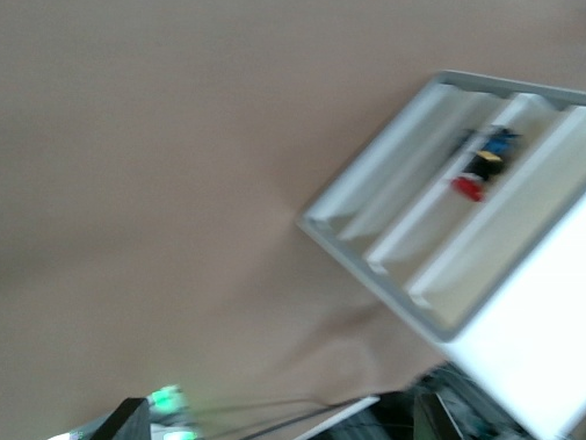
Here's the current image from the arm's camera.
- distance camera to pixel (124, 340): 56.8 cm
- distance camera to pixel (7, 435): 55.3 cm
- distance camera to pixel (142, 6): 43.1 cm
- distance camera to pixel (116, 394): 59.5 cm
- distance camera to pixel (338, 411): 81.6 cm
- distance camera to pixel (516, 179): 41.9 cm
